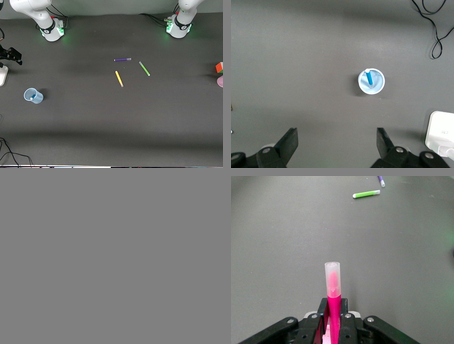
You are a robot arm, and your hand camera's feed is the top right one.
(1) How far is the point at [309, 39] from me, looking through this camera?
Solution: 54.8 cm.
(2) Distance of the point at [373, 6] from the lens?
Solution: 53.1 cm.
(3) Is the blue marker seen at [369, 77] in excess of 30 cm from the lens? (Y/N)
Solution: Y.
(4) Q: distance between the blue marker seen at [369, 77] and the point at [373, 6]?
Solution: 29.1 cm.
